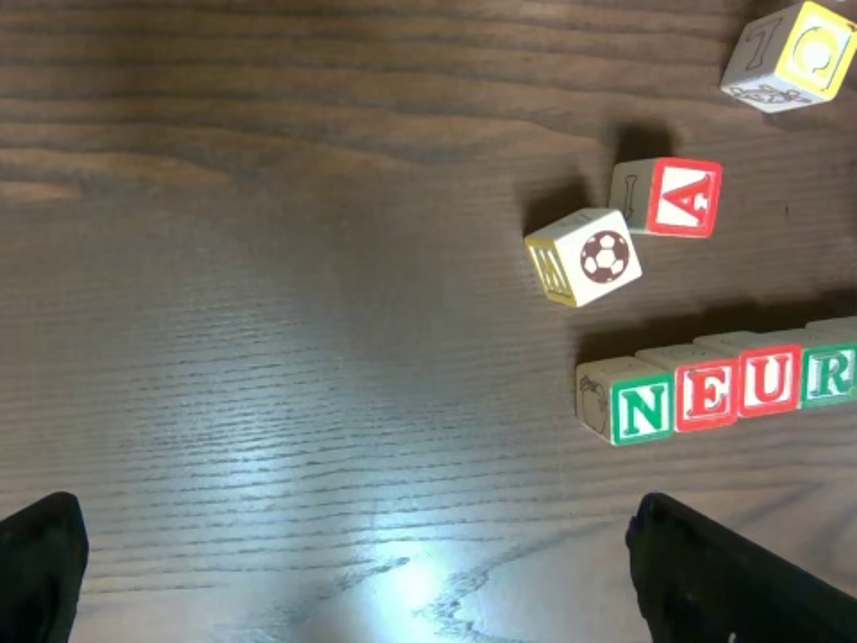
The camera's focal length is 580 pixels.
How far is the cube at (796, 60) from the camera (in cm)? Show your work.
True span ~ 4.2 cm
Endpoints: (743, 34), (841, 83)
Apparent span = sqrt((841 - 743)**2 + (83 - 34)**2) = 110 px
Distance from the camera = focal length * true span / apparent span = 580 * 4.2 / 110 = 22.1 cm
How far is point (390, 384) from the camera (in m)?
0.261
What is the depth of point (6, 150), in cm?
22.6
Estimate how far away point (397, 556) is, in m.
0.276
